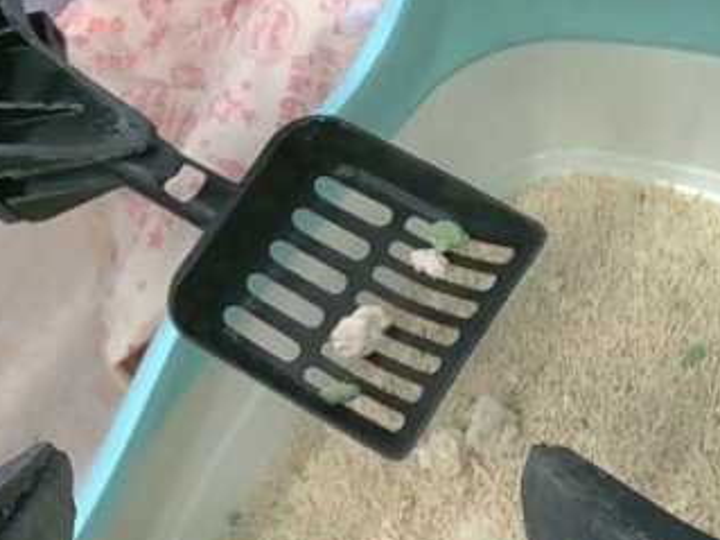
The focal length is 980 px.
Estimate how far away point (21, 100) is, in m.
0.400
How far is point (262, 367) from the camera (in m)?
0.348
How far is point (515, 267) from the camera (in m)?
0.331
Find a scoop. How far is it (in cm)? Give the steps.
Position in the image: (357, 242)
Edges: (235, 370), (371, 135)
Apparent size = sqrt((371 - 235)**2 + (370 - 135)**2) = 272 px
Real size ~ 10.3 cm
Distance = focal length * real size / apparent size = 980 * 10.3 / 272 = 37.1 cm
